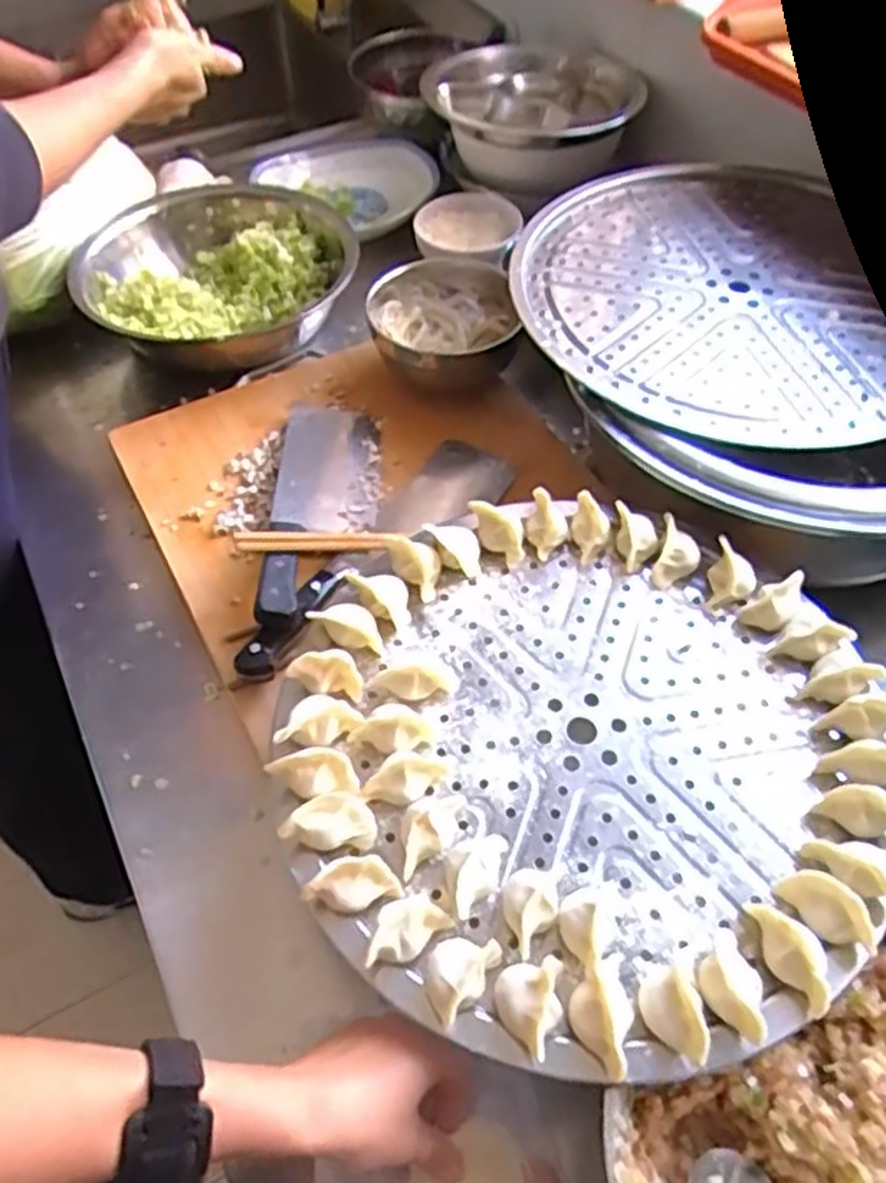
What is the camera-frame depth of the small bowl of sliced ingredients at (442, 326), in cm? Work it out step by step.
Edges: (367, 324), (521, 324)
Real span across the view ≈ 14.5 cm
Apparent span = 521 − 367 = 154 px
Focal length ≈ 860 px
Distance = focal length × real span ÷ apparent span = 860 × 14.5 ÷ 154 = 81.0 cm
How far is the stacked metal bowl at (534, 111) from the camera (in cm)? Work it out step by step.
Edges: (418, 87), (643, 108)
Real span across the view ≈ 28.2 cm
Apparent span = √((643 − 418)² + (108 − 87)²) = 226 px
Distance = focal length × real span ÷ apparent span = 860 × 28.2 ÷ 226 = 107.3 cm
